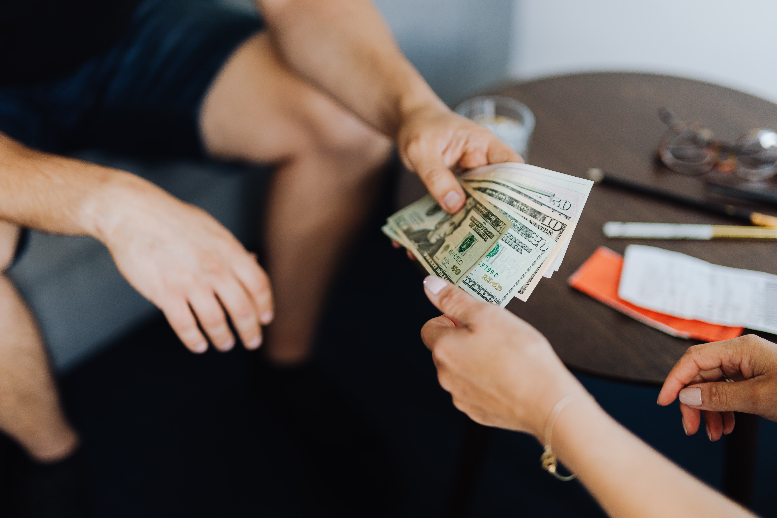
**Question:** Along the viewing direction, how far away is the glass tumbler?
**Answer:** 72.5 centimetres

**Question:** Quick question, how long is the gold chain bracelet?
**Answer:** 5.5 centimetres

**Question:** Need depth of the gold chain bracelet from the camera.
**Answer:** 41.2 centimetres

